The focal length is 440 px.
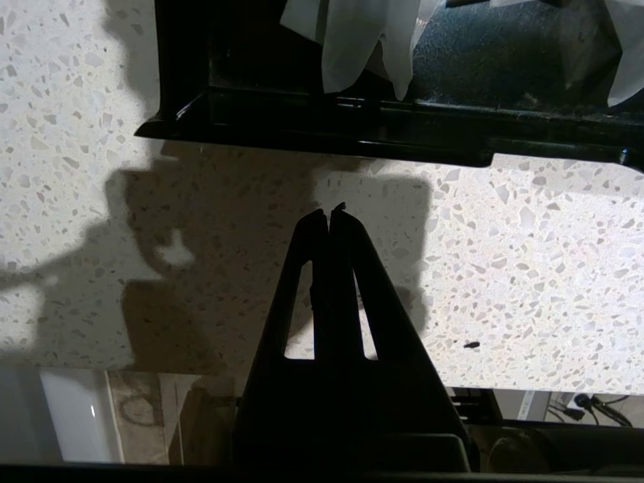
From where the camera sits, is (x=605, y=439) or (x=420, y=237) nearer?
(x=420, y=237)

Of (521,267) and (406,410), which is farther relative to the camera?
(521,267)

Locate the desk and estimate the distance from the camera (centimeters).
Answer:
(567, 268), 17.4 centimeters

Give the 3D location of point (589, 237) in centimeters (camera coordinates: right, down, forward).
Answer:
(9.9, -0.2, 16.8)

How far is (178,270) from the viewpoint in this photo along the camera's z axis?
0.167 metres

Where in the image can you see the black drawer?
(419, 127)

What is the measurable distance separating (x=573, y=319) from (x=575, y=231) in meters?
0.040

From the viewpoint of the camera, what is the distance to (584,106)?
147 mm

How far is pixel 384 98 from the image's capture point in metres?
0.144

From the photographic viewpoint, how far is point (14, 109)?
139mm

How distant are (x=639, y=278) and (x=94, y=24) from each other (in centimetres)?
21.6

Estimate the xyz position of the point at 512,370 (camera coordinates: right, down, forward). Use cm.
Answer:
(8.2, 5.6, 19.4)

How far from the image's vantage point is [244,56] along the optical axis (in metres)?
0.137

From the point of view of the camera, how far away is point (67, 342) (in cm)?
17.9

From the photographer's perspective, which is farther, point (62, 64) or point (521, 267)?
point (521, 267)

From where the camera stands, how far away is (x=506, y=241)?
0.168 m

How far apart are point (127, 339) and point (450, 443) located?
0.502 ft

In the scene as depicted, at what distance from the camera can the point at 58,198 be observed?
152 millimetres

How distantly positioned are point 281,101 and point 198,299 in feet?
0.276
